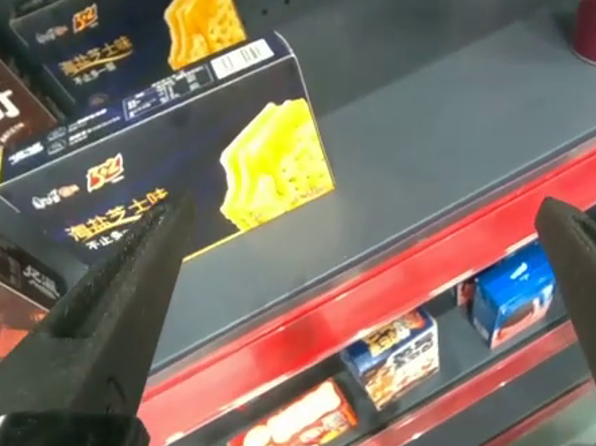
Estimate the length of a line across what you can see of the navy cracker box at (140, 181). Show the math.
Physical size ≈ 15.7 cm
Edges: (40, 225), (308, 108)
Size in the image = sqrt((308 - 40)^2 + (225 - 108)^2) = 292 px
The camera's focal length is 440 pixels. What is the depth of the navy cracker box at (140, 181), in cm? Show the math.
Distance from the camera = focal length * physical size / size in the image = 440 * 15.7 / 292 = 23.7 cm
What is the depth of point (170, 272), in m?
0.11
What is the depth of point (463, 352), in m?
0.64
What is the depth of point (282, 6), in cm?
43.4
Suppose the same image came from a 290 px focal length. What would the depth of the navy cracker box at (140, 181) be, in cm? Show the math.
Distance from the camera = focal length * physical size / size in the image = 290 * 15.7 / 292 = 15.6 cm
